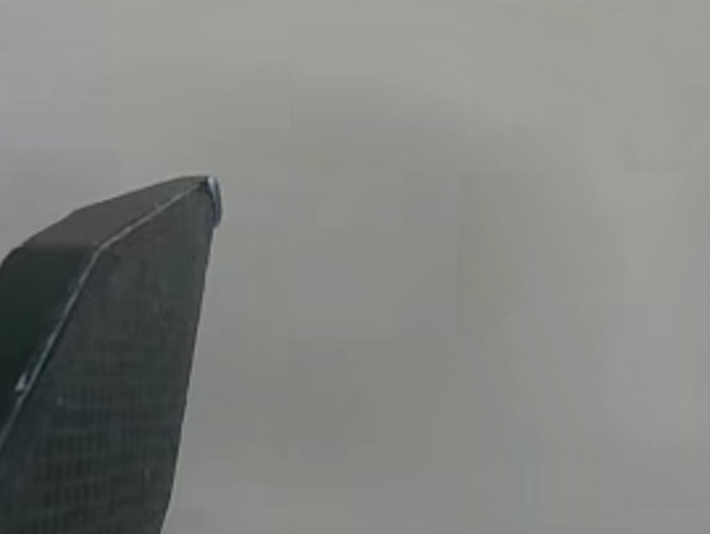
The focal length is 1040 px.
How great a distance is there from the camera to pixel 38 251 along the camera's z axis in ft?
0.251

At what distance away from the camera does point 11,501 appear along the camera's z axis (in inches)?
2.49

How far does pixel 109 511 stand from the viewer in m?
0.076

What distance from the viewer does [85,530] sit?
0.073m
